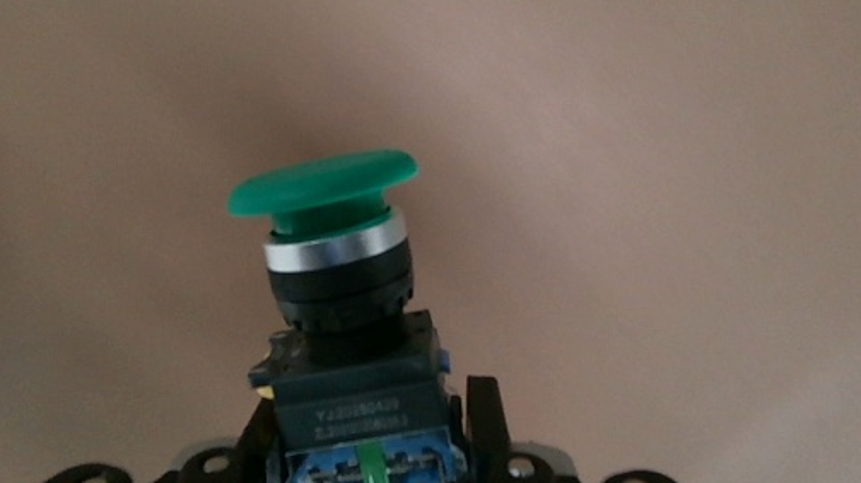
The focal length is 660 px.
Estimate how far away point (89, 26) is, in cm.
33.9
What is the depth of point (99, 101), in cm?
34.4
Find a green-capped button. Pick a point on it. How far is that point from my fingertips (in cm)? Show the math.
Where the fingertips would meet: pixel (389, 415), depth ≈ 16.4 cm
Green-capped button: pixel (328, 197), depth ≈ 13.3 cm
Forward = object depth − fingertip depth = 13.3 − 16.4 = -3.1 cm
Right of the fingertips ≈ -1.0 cm
Down from the fingertips ≈ -5.5 cm
Total distance = √(forward² + right² + down²) = √((-3.1)² + (-1.0)² + (-5.5)²) = 6.4 cm
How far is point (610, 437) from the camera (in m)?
0.370
